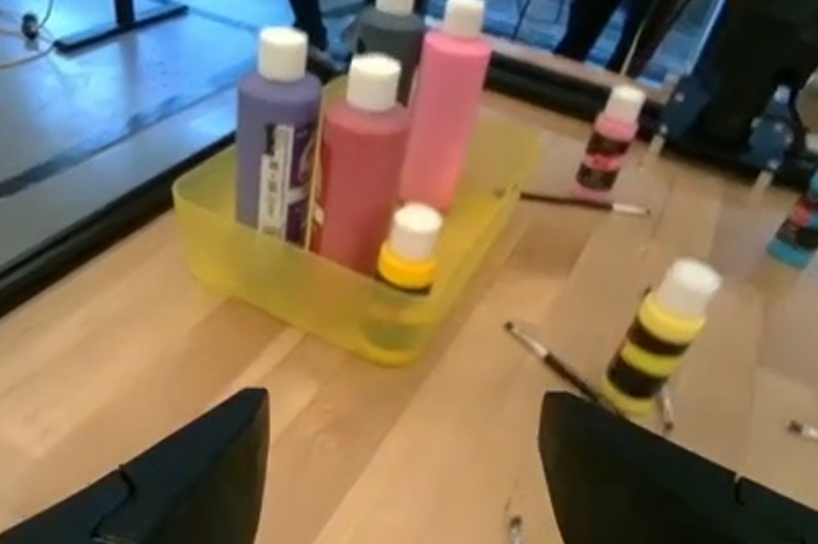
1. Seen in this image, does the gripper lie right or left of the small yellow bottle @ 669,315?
left
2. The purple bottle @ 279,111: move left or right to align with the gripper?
right
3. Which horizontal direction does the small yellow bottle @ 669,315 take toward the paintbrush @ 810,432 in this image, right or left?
right
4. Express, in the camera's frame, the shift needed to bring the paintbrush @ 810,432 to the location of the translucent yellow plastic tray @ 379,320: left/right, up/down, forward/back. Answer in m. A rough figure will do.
0.27 left; 0.07 up; 0.02 back
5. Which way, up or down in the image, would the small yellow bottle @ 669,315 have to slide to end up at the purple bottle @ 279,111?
up
